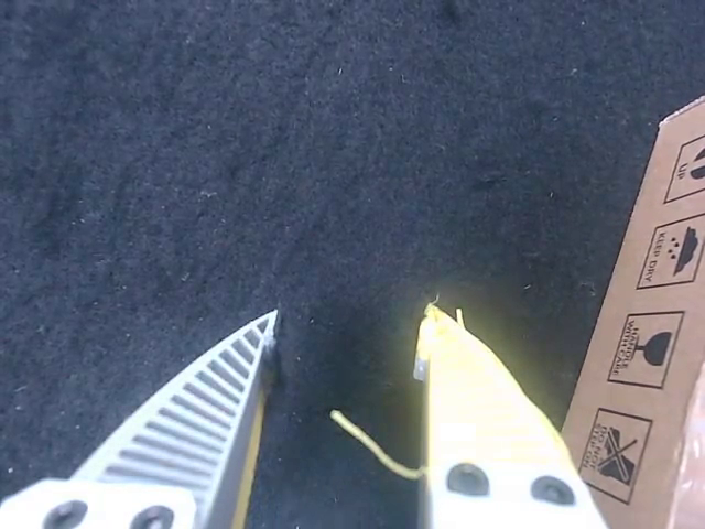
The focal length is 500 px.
Operator: camera to point <448, 328> distance pls
(Unit: cm) Leave out the unit.
Robot: 13.2
Operator: camera to point <470, 213> distance pls
(Unit: cm) Leave out the unit.
Robot: 18.0
Operator: camera to point <294, 492> distance pls
(Unit: cm) Leave out the unit.
Robot: 15.8
Operator: camera to point <248, 196> distance pls
(Unit: cm) Leave out the unit.
Robot: 17.1
Operator: camera to point <315, 127> distance pls
(Unit: cm) Leave out the unit.
Robot: 17.8
Operator: camera to point <457, 43> distance pls
(Unit: cm) Leave out the unit.
Robot: 19.0
Operator: Calculate the distance from point <448, 328> to point <315, 127>. (Unit: cm) Leave out the unit.
Robot: 8.8
Operator: Please tell me the depth of point <308, 130> as seen from the camera. (Unit: cm) Leave out the unit.
Robot: 17.7
